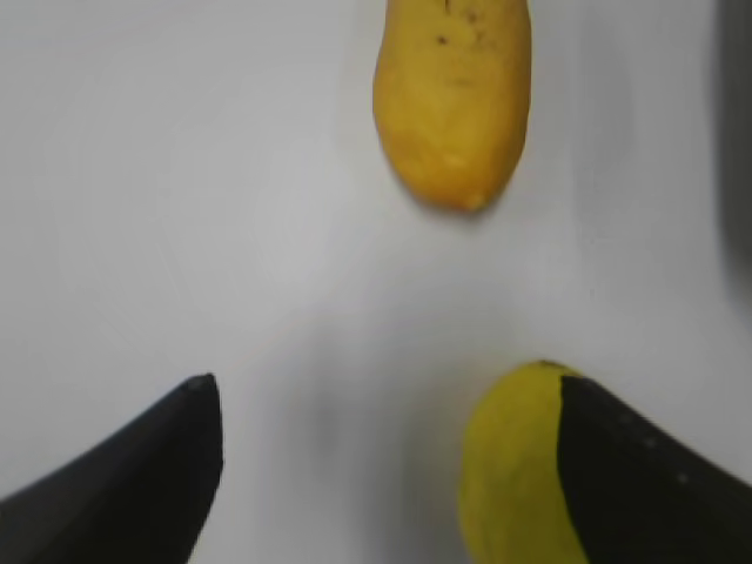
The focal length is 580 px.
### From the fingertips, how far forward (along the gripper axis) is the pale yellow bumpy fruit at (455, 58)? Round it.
Around 11 cm forward.

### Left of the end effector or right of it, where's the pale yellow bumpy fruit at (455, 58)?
Pretty sure it's right.

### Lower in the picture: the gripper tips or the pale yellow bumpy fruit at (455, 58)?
In the picture, the gripper tips appear lower than the pale yellow bumpy fruit at (455, 58).

